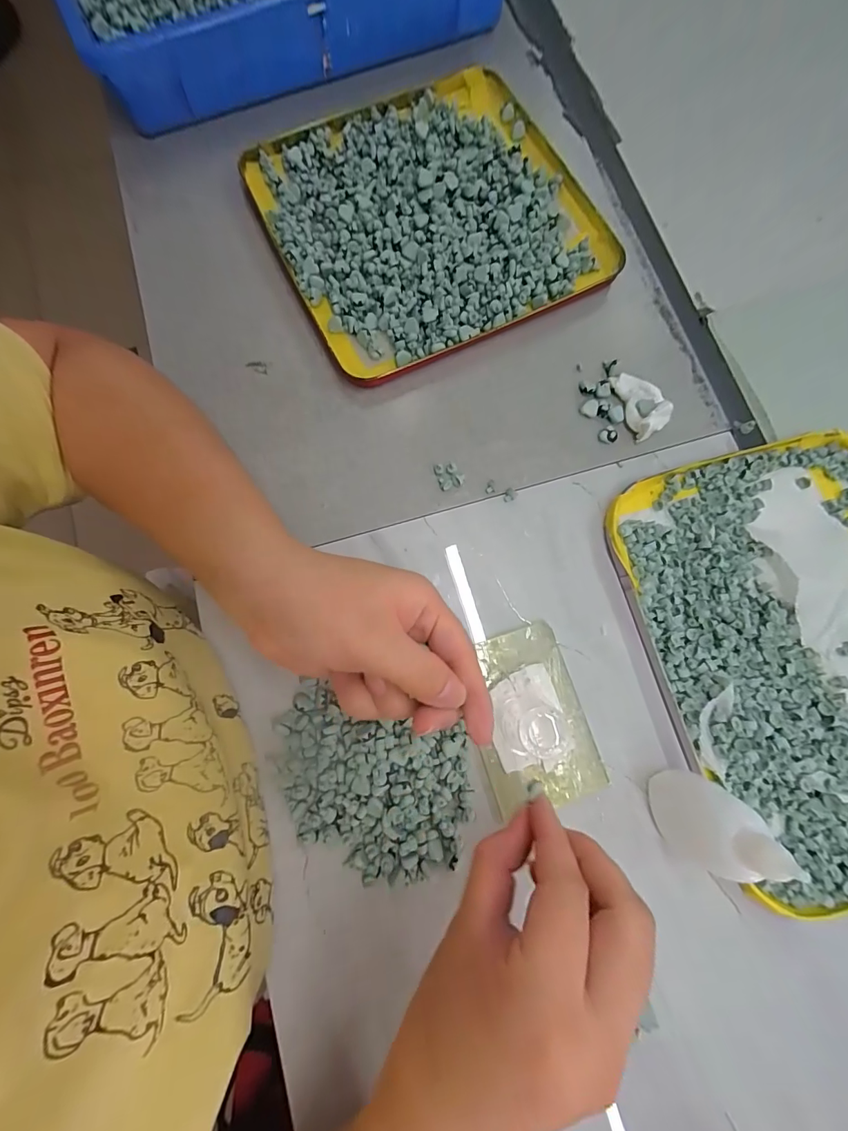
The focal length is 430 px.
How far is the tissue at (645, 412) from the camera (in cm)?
31.2
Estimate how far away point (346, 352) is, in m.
0.332
